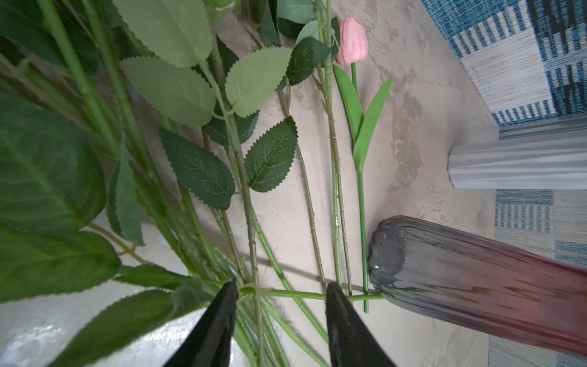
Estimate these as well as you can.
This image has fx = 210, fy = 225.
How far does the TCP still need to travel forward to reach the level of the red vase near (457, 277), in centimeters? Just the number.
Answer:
7.0
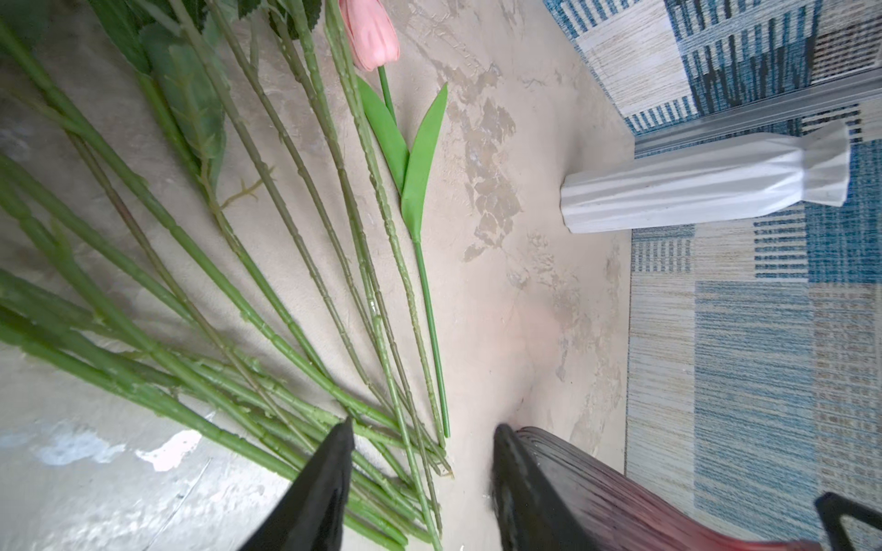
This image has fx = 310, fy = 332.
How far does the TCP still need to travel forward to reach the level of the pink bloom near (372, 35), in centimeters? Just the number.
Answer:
17.1
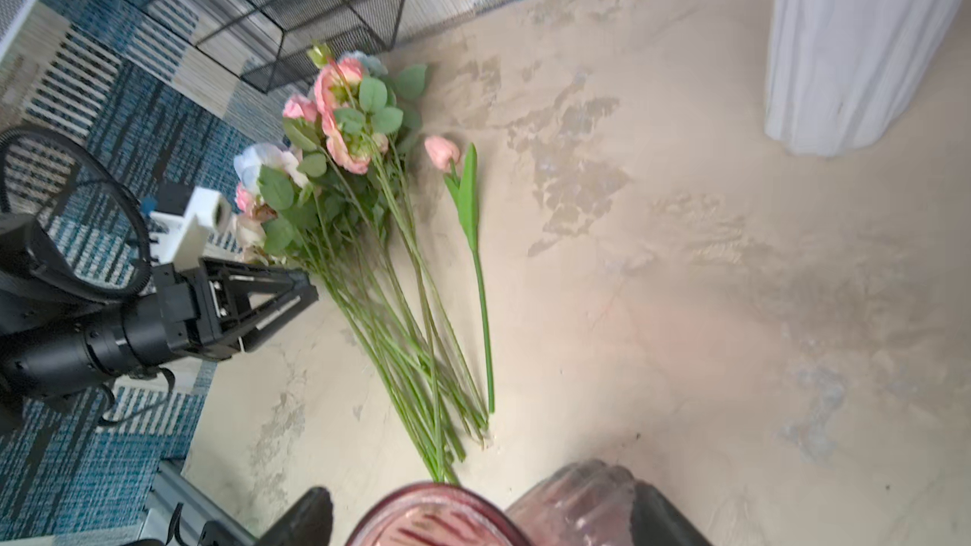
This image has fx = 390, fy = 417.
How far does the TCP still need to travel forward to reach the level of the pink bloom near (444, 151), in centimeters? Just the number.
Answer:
43.4
